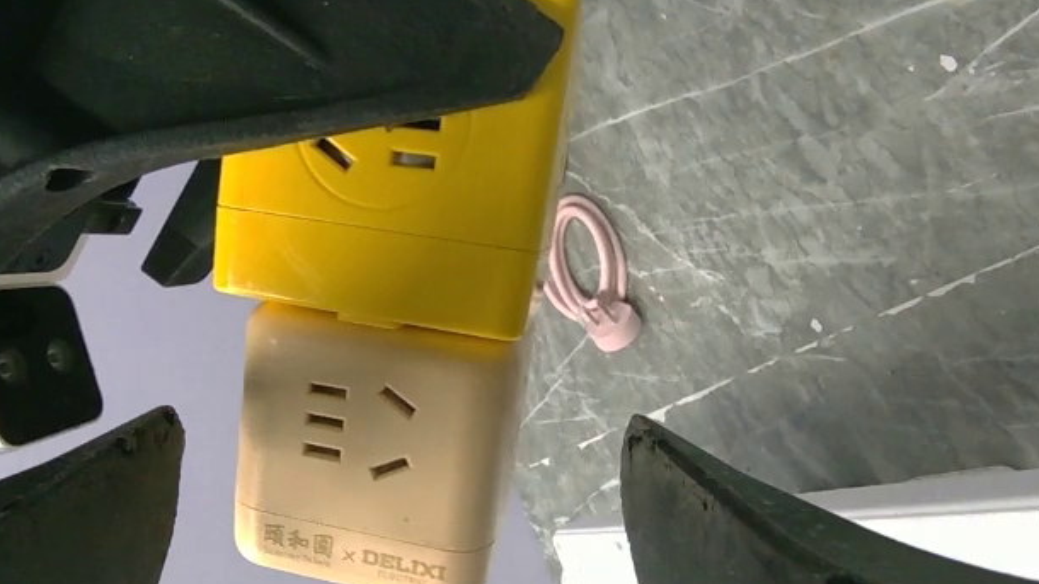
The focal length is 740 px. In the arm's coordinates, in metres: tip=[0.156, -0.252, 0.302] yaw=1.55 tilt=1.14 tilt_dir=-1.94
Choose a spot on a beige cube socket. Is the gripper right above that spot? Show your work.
Beige cube socket: at (382, 407)
Spot straight below the gripper: (402, 426)
Gap right in the picture ≈ 0.002 m
Gap up in the picture ≈ 0.008 m
Picture right, in the arm's axes = (cos(yaw), sin(yaw)) = (cos(1.55), sin(1.55)) = (0.021, 1.000)
Picture up, in the arm's axes = (-sin(yaw), cos(yaw)) = (-1.000, 0.021)
Move = gap right × picture right + gap up × picture up = 0.002 × (0.021, 1.000) + 0.008 × (-1.000, 0.021) = (-0.008, 0.002) m
New position = tip + move = (0.156, -0.252) + (-0.008, 0.002) = (0.148, -0.250) m
Length of the move = √((-0.008)² + 0.002²) = 0.008 m
Lined up (within 0.02 m)? 0.008 < 0.02, so yes
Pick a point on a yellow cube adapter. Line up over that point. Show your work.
Yellow cube adapter: at (382, 229)
Spot straight below the gripper: (402, 426)
Gap right in the picture ≈ -0.004 m
Gap up in the picture ≈ 0.042 m
Picture right, in the arm's axes = (cos(yaw), sin(yaw)) = (cos(1.55), sin(1.55)) = (0.021, 1.000)
Picture up, in the arm's axes = (-sin(yaw), cos(yaw)) = (-1.000, 0.021)
Move = gap right × picture right + gap up × picture up = -0.004 × (0.021, 1.000) + 0.042 × (-1.000, 0.021) = (-0.042, -0.003) m
New position = tip + move = (0.156, -0.252) + (-0.042, -0.003) = (0.114, -0.255) m
Length of the move = √((-0.042)² + (-0.003)²) = 0.042 m
Lined up already (within 0.02 m)? 0.042 ≥ 0.02, so no
